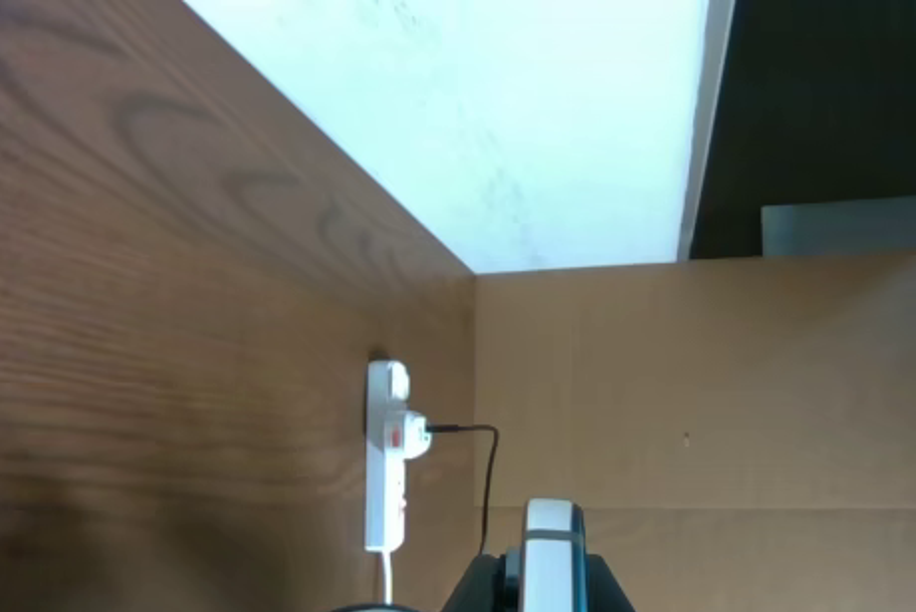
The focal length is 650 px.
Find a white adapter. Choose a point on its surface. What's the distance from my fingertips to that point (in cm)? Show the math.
Where the fingertips would meet: at (536, 588), depth ≈ 9.5 cm
White adapter: at (399, 437), depth ≈ 68.3 cm
Ahead = object depth - fingertip depth = 68.3 - 9.5 = 58.8 cm
Right of the fingertips ≈ -15.0 cm
Down from the fingertips ≈ 4.9 cm
Total distance = sqrt(ahead^2 + right^2 + down^2) = sqrt(58.8^2 + (-15.0)^2 + 4.9^2) = 60.9 cm
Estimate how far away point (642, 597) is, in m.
1.03
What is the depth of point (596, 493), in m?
1.07
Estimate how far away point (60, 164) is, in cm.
34.0
